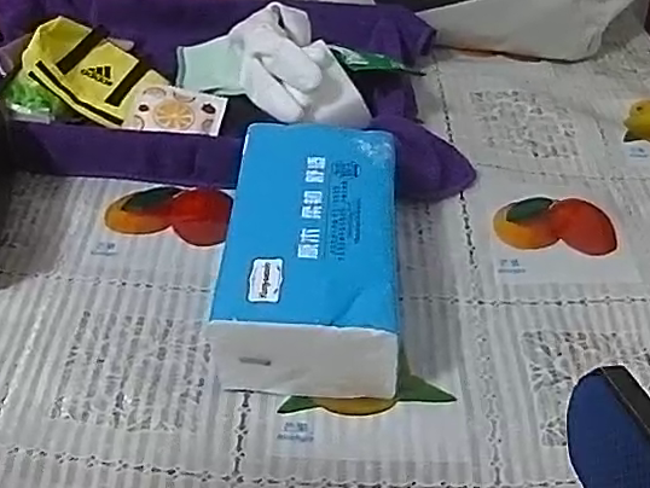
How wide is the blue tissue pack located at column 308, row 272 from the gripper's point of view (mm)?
About 84 mm.
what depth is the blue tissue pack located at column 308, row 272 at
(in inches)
13.7 in from the camera.
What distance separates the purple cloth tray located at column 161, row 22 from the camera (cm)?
Looks like 64.3 cm.
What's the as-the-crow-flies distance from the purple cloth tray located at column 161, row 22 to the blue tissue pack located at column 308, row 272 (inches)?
Around 14.1 in.
